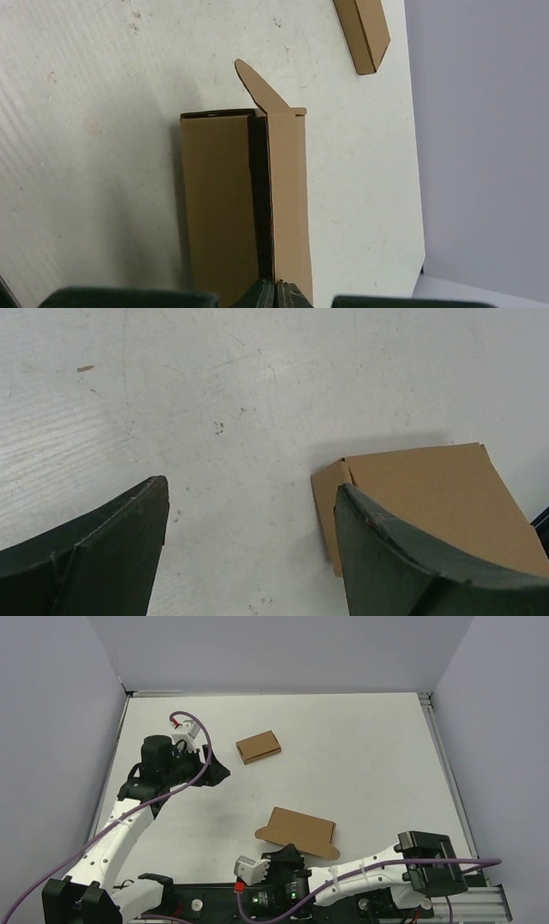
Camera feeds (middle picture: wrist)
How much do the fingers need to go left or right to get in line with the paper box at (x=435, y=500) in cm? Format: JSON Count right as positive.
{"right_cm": 15.3}
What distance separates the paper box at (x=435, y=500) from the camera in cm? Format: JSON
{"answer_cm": 36.1}
